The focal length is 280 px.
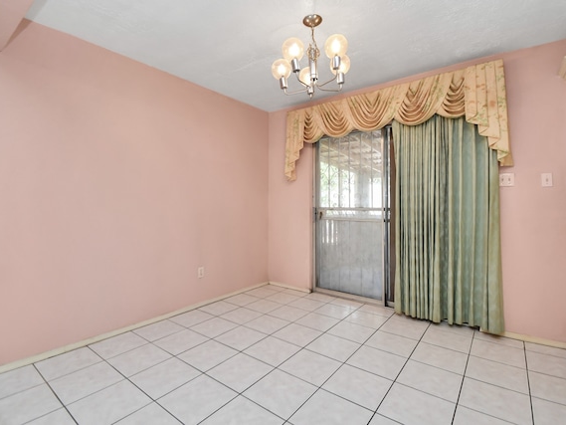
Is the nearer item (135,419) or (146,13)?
(135,419)

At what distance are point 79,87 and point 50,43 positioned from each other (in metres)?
0.32

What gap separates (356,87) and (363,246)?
1.81 meters

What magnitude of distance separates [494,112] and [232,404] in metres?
2.93

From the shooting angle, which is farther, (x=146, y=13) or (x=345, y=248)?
(x=345, y=248)

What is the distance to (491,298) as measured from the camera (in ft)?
8.07

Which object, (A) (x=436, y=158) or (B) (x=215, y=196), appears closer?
(A) (x=436, y=158)

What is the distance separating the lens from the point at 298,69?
5.47 ft

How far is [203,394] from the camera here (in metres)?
1.71

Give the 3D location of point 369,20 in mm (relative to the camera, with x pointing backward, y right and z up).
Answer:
(-2023, 613, 1361)

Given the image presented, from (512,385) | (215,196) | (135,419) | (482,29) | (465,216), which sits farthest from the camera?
(215,196)

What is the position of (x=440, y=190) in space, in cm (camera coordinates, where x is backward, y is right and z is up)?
(-271, 149, 21)

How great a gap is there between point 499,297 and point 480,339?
1.30 feet

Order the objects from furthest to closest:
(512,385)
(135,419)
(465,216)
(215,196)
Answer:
1. (215,196)
2. (465,216)
3. (512,385)
4. (135,419)

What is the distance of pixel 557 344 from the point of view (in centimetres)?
228

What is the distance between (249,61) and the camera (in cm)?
259

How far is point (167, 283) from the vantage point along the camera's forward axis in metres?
2.87

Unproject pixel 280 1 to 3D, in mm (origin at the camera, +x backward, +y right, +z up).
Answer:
(-1823, -20, 1351)

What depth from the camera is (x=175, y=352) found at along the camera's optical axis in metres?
2.20

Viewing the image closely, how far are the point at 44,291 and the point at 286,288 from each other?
2605 millimetres

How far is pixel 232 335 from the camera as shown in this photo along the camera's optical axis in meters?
2.49

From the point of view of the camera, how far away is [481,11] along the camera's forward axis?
1.94 m

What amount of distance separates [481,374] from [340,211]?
6.78 ft
